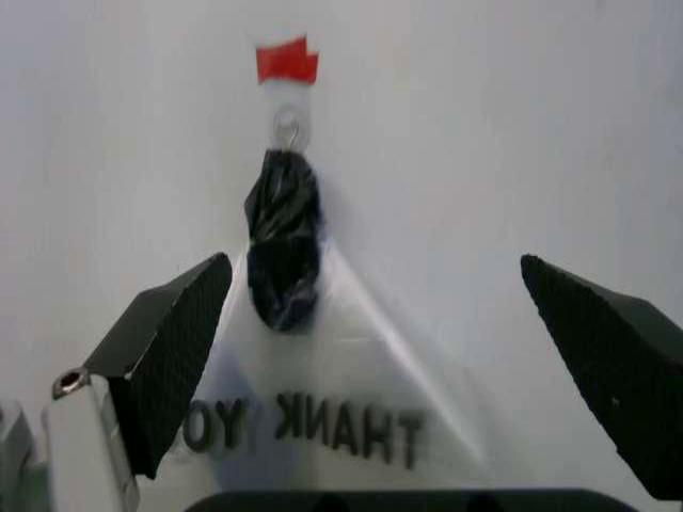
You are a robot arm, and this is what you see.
Which is further into the scene, the spot at pixel <65, 246> or the spot at pixel <512, 372>?
Answer: The spot at pixel <65, 246>.
What's the range from the camera to the spot at pixel <665, 246>? I need it in mm.
Answer: 267 mm.
Is the spot at pixel <447, 182> nearer to the point the photo was taken from than the spot at pixel <53, 115>? Reply YES or NO.
Answer: YES.
